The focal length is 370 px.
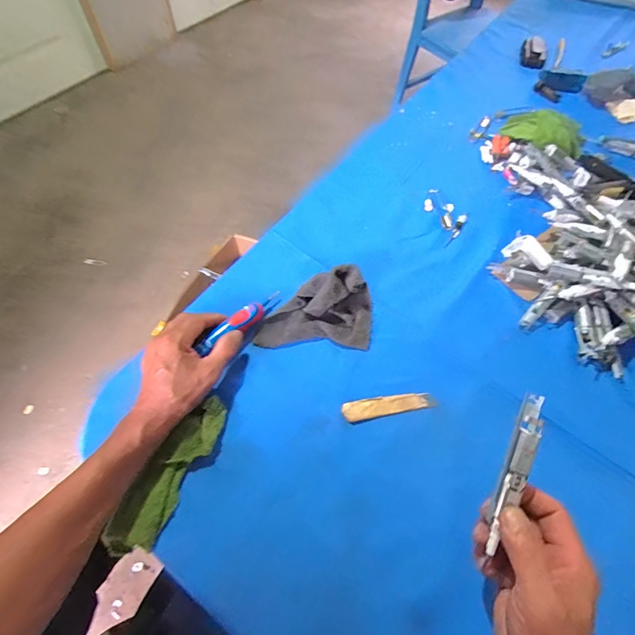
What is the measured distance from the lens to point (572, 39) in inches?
35.46

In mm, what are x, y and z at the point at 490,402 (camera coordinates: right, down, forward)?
(205, 102, 442)

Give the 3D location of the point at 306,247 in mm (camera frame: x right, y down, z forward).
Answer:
(-17, -106, 562)

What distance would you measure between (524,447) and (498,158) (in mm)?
558

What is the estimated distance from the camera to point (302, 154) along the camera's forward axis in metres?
1.725

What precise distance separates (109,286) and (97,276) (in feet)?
0.187

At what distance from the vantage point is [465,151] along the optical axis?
69.0cm

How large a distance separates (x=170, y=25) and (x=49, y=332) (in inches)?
68.44

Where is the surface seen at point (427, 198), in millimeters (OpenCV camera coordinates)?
(185, -200, 624)

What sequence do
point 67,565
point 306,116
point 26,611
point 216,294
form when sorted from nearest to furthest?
point 26,611
point 67,565
point 216,294
point 306,116

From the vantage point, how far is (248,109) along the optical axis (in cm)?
177.1

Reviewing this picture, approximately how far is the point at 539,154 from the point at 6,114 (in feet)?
8.037

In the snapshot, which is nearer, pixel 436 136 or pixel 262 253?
pixel 262 253

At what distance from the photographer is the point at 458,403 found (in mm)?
446

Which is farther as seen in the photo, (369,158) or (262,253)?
(369,158)

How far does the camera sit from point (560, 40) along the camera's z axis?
88.9cm

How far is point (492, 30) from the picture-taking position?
94.8 centimetres

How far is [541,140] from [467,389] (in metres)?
0.479

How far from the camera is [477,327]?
1.634ft

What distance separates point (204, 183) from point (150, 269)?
0.444 metres

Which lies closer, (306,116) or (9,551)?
(9,551)

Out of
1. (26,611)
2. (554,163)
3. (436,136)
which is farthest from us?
(436,136)

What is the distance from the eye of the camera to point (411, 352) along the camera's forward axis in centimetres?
48.1
